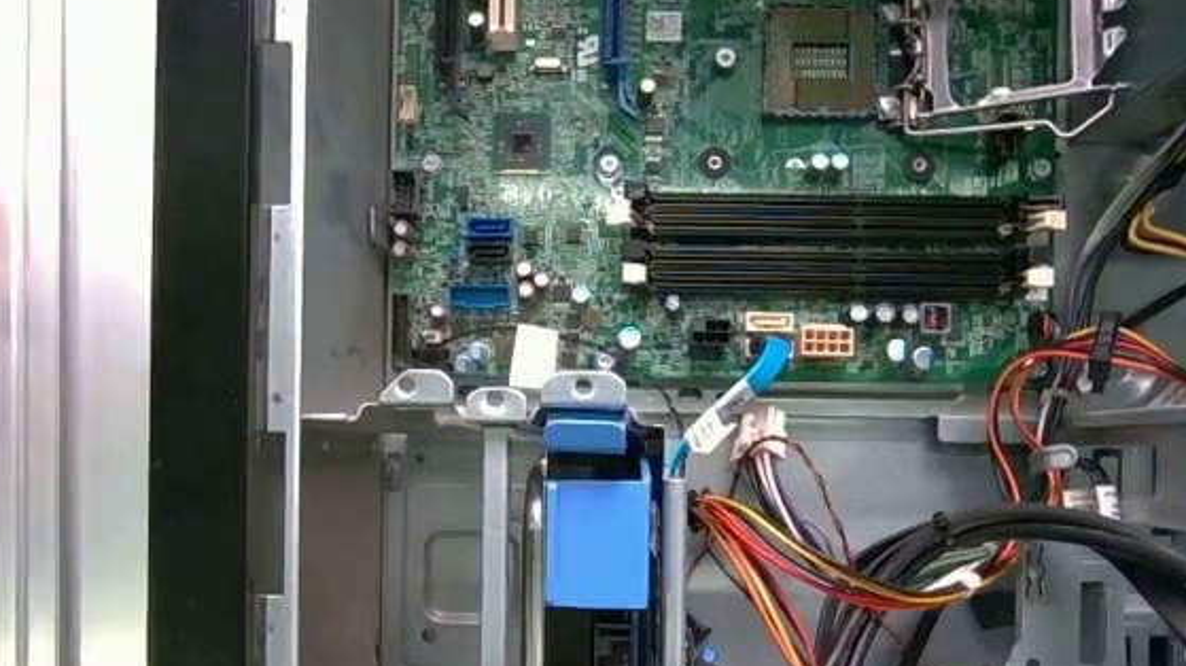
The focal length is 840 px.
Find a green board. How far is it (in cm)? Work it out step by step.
Pixel: (688, 11)
Edges: (396, 154), (1054, 159)
Size in the image = √((1054 − 396)² + (159 − 154)²) = 658 px
Physical size ≈ 24.5 cm
Depth = focal length × physical size / size in the image = 840 × 24.5 / 658 = 31.3 cm
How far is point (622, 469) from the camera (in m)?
0.177
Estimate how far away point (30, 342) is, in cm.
33.8
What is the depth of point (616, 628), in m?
0.177
